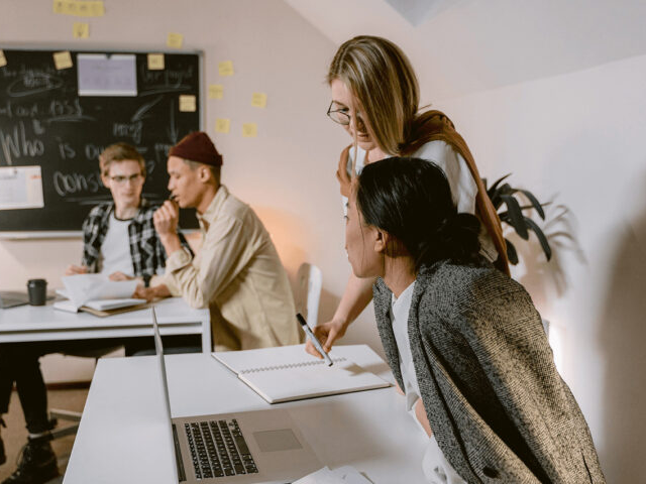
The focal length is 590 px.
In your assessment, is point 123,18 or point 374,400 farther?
point 123,18

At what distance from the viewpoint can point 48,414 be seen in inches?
113

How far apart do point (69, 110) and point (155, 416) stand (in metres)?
2.54

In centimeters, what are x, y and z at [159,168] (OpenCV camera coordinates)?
(-90, -40, 329)

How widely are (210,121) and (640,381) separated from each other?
2.53 meters

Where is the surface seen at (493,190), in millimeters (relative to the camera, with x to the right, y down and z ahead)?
(540, -165, 1873)

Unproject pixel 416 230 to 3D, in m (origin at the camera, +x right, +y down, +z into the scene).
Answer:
(0.16, -0.02, 1.01)

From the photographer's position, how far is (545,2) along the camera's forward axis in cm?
160

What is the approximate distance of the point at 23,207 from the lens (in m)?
3.21

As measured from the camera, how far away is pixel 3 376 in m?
2.34

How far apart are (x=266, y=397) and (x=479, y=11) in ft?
4.56

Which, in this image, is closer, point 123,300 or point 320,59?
point 123,300

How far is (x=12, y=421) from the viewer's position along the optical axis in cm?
285

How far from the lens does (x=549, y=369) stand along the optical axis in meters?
0.90

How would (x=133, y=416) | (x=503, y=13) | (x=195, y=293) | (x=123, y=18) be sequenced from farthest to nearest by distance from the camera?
(x=123, y=18) → (x=195, y=293) → (x=503, y=13) → (x=133, y=416)

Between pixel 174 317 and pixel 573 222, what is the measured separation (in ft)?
4.45

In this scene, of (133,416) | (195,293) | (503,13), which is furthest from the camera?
(195,293)

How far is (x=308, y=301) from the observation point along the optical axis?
2650 mm

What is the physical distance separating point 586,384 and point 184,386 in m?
1.14

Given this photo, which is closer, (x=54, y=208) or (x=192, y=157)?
(x=192, y=157)

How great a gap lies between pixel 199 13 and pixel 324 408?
105 inches

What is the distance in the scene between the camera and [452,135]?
132 cm

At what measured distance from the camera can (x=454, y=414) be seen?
33.4 inches
